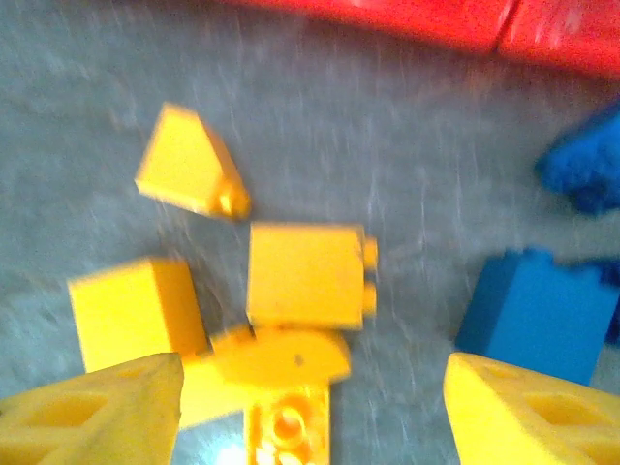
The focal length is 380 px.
real distance the spot at pixel (444, 166) to the spot at pixel (521, 89) ... 0.046 metres
the spot at pixel (466, 223) range from camera ... 0.154 metres
the spot at pixel (521, 89) z distance from camera ... 0.157 metres
the spot at pixel (413, 433) range from camera ... 0.149 metres
3D dist the spot at pixel (406, 284) to the spot at pixel (466, 223) ... 0.035 metres
